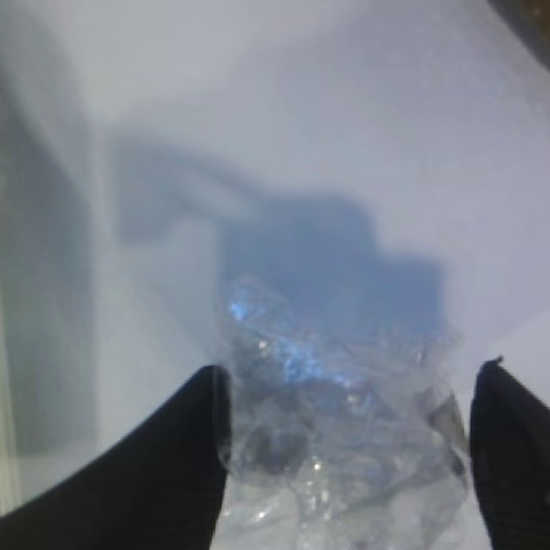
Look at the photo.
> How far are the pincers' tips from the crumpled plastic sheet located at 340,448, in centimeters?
About 0.9 cm.
